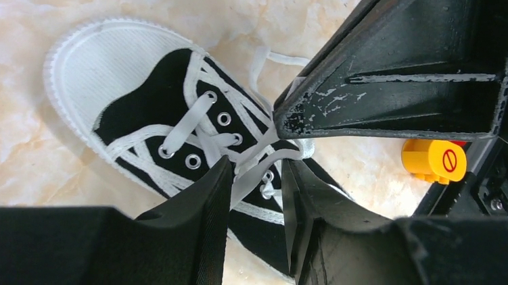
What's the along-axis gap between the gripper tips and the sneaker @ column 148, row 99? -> 36 millimeters
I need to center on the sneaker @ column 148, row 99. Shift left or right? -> left
